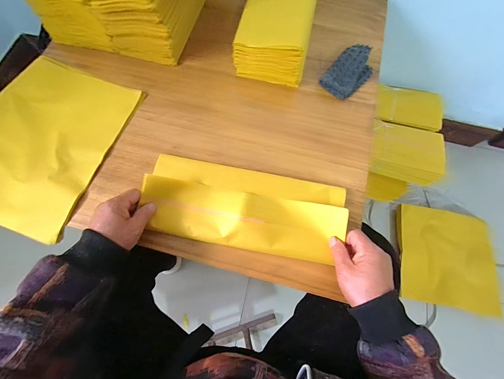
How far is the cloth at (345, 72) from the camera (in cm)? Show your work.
Opposite edges: (371, 47), (329, 93)
Physical span ~ 12.0 cm
Apparent span = sqrt((371 - 329)**2 + (93 - 47)**2) = 62 px
Focal length ~ 230 px
Distance = focal length * physical span / apparent span = 230 * 12.0 / 62 = 44.5 cm
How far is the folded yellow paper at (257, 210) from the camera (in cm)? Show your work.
Opposite edges: (141, 190), (347, 228)
Physical span ~ 32.6 cm
Apparent span = sqrt((347 - 141)**2 + (228 - 190)**2) = 209 px
Distance = focal length * physical span / apparent span = 230 * 32.6 / 209 = 35.9 cm
